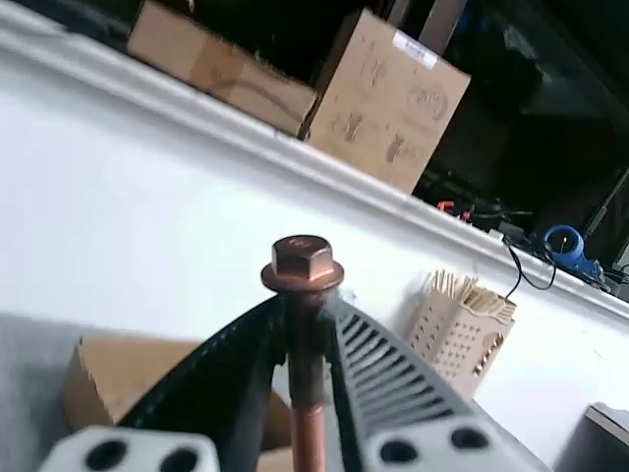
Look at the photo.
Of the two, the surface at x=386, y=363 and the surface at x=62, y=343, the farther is the surface at x=62, y=343.
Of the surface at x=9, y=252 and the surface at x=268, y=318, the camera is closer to the surface at x=268, y=318.
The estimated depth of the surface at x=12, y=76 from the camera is 37.2 cm.
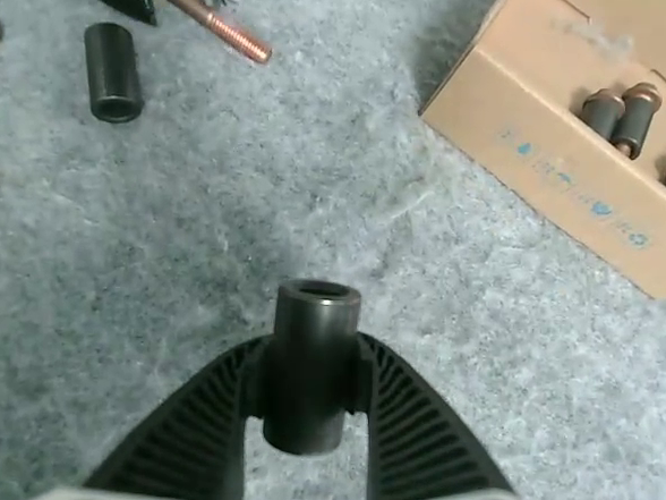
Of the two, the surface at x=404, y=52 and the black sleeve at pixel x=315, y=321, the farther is the surface at x=404, y=52.
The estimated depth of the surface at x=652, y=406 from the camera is 23.1 cm.
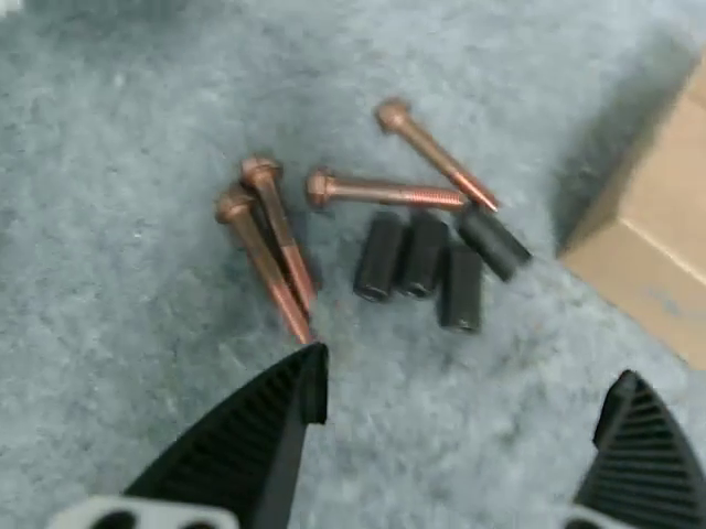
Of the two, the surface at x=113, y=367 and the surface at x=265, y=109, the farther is the surface at x=265, y=109.
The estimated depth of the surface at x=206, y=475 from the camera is 8.3 cm.
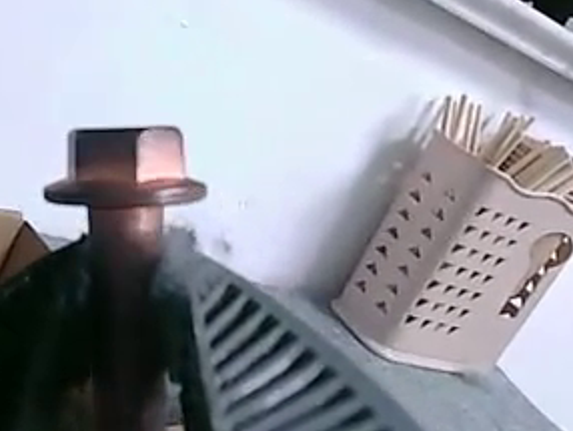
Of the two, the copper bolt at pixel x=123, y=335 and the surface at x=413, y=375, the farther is the surface at x=413, y=375.
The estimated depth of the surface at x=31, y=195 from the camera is 53.8 cm.
